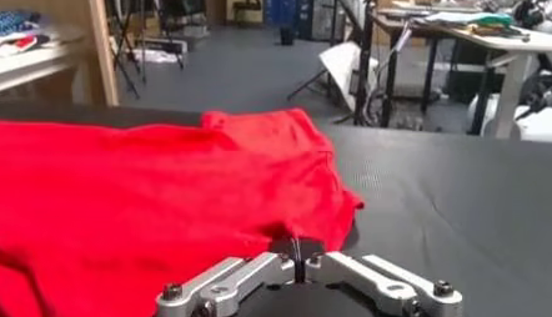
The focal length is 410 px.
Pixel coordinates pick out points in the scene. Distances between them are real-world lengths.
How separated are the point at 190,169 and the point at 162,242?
0.423 ft

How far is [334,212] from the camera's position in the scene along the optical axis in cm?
35.0

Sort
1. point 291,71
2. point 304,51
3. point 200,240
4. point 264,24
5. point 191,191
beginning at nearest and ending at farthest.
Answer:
1. point 200,240
2. point 191,191
3. point 291,71
4. point 304,51
5. point 264,24

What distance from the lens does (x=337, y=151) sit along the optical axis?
48.4 centimetres

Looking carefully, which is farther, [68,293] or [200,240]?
[200,240]

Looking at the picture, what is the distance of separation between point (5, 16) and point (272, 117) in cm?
85.3

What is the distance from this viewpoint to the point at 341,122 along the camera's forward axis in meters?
2.905

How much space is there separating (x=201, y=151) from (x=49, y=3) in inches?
49.51

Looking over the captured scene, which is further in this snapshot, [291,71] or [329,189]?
[291,71]

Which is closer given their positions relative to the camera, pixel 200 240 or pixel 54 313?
pixel 54 313

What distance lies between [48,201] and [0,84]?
696 mm

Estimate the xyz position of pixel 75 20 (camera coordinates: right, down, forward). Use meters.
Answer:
(-0.696, -0.479, 1.403)

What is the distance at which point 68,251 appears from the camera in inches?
11.09

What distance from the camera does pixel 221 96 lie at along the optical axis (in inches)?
136.71

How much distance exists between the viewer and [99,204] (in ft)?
1.156

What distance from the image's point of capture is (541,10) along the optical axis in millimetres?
2091

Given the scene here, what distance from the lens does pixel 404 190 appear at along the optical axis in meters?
0.405

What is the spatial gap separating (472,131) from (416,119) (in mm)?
671

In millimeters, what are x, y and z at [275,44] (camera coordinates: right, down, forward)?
(-9, -1608, 5742)

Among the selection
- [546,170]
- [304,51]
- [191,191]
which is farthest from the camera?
[304,51]

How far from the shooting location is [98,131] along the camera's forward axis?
1.613ft

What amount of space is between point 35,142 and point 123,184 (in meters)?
0.165

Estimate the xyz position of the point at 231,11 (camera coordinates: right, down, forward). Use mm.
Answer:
(-760, -2512, 6959)
